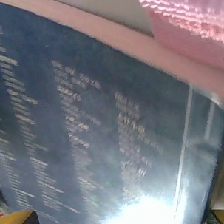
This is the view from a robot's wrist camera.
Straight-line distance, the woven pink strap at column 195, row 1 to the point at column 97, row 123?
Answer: About 2.2 in.
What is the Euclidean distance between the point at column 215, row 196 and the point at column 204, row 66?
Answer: Around 1.8 in, point to point.
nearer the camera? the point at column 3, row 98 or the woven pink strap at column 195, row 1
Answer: Going with the woven pink strap at column 195, row 1.
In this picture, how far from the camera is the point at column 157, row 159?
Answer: The point at column 157, row 159 sits about 3.7 in away.
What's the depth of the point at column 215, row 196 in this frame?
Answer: 3.7 in from the camera.
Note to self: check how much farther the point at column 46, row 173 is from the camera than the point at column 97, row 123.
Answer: 2.1 in.
